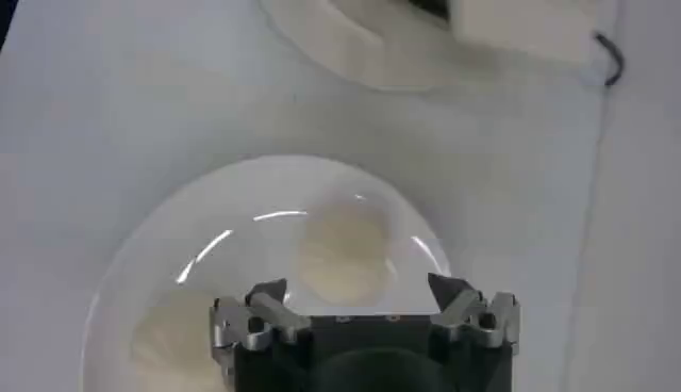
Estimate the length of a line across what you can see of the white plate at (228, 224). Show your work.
Actual size ≈ 26.6 cm
Opposite edges: (95, 299), (420, 215)
Size in the image = √((420 − 95)² + (299 − 215)²) = 336 px
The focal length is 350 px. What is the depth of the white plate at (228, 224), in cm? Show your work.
Depth = focal length × actual size / size in the image = 350 × 26.6 / 336 = 27.7 cm
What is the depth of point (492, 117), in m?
0.376
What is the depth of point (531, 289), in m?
0.379
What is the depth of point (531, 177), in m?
0.386
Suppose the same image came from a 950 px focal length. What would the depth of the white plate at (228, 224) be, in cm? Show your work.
Depth = focal length × actual size / size in the image = 950 × 26.6 / 336 = 75.2 cm
